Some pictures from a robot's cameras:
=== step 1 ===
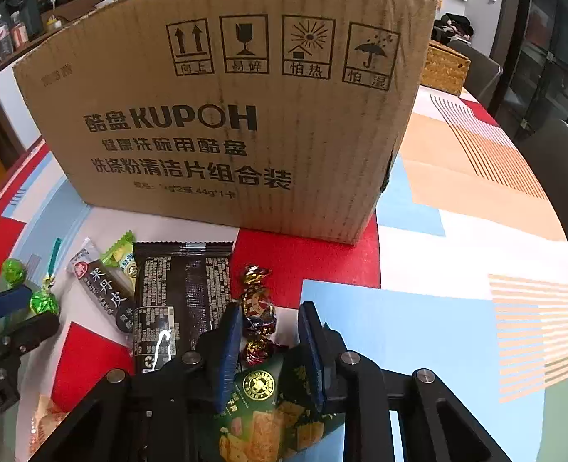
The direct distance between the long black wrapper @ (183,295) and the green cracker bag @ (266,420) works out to 74 millimetres.
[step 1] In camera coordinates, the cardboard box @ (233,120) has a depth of 100 millimetres.
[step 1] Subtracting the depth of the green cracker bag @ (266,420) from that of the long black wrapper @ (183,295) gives 36 millimetres.
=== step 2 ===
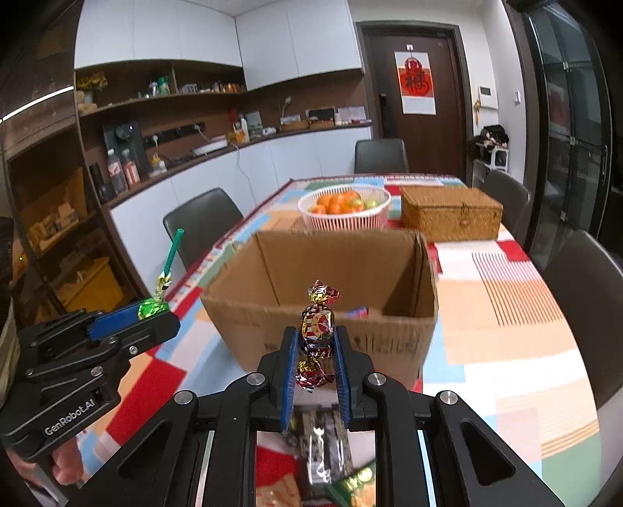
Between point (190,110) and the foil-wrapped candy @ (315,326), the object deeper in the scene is point (190,110).
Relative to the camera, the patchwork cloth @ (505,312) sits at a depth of 313 millimetres.
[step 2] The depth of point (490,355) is 262 millimetres.
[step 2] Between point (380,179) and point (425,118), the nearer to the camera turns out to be point (380,179).
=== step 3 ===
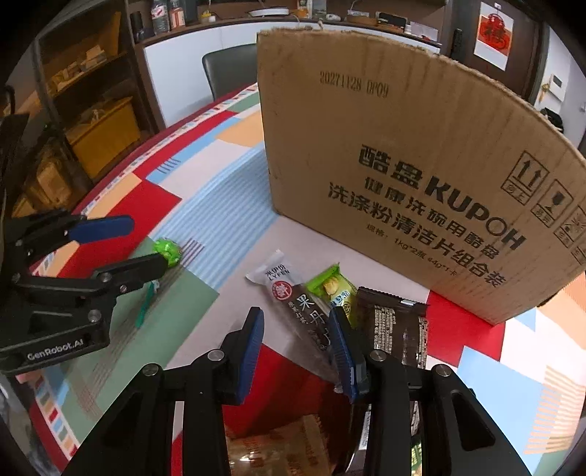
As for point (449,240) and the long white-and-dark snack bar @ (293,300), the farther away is the long white-and-dark snack bar @ (293,300).
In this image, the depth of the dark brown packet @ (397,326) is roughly 124 millimetres.
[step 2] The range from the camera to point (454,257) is 464 millimetres.
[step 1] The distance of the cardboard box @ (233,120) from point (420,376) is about 119 millimetres.
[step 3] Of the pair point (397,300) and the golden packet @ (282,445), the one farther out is point (397,300).
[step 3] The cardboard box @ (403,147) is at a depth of 88 millimetres.
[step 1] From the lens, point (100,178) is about 147 millimetres away.
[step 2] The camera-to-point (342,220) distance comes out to 546 millimetres.
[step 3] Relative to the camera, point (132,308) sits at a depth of 152 millimetres.
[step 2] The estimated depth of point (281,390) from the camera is 71 millimetres.
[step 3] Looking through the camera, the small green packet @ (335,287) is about 146 millimetres away.
